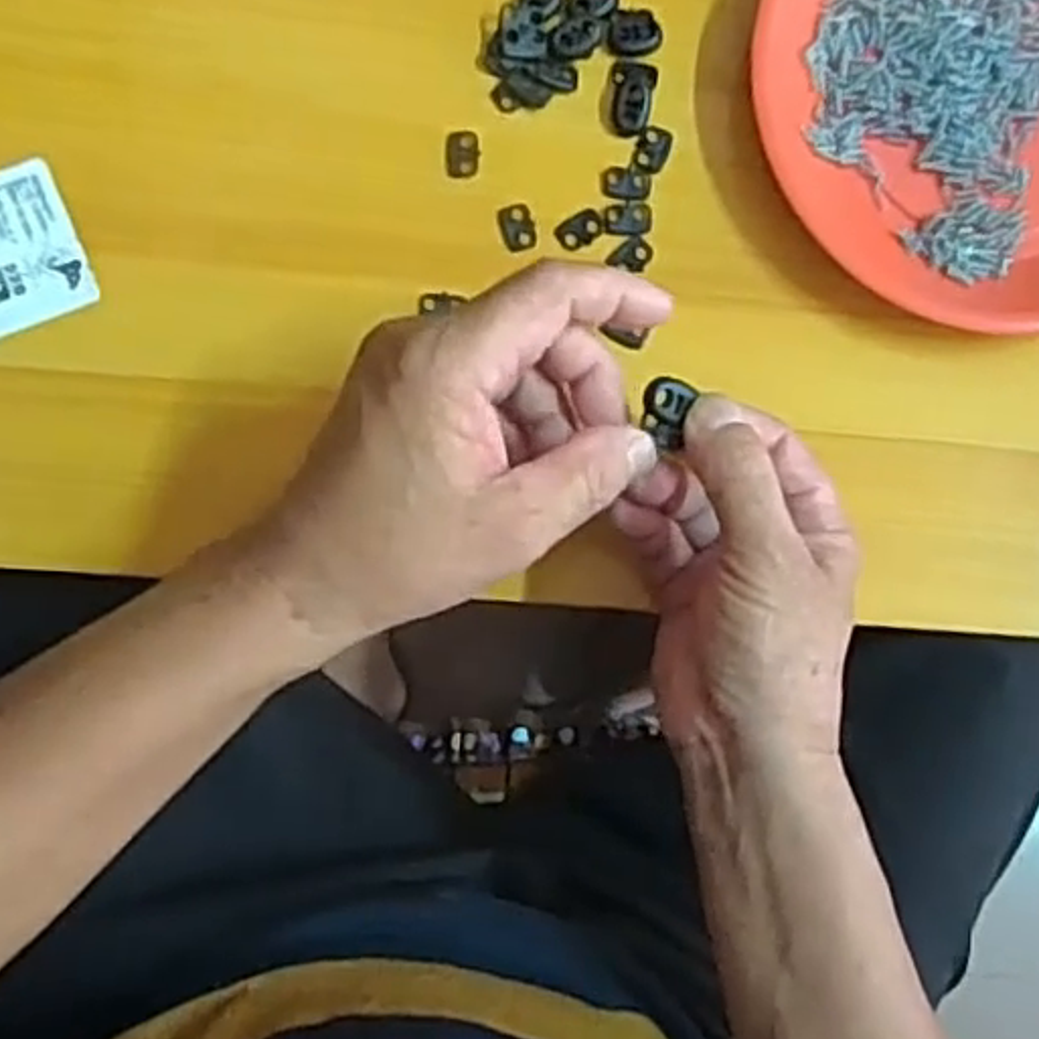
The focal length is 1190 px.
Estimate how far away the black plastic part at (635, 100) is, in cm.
46.8
